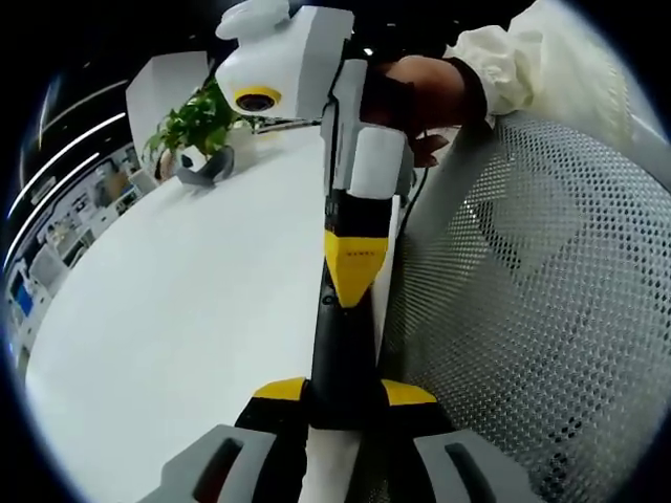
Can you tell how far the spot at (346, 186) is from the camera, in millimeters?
91mm
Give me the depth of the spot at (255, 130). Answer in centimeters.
52.8cm
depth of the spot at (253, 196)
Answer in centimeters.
36.0cm
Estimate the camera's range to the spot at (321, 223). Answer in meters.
0.263m
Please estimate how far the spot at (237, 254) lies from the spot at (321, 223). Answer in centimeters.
10.7cm
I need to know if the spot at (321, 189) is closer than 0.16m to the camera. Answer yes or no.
No
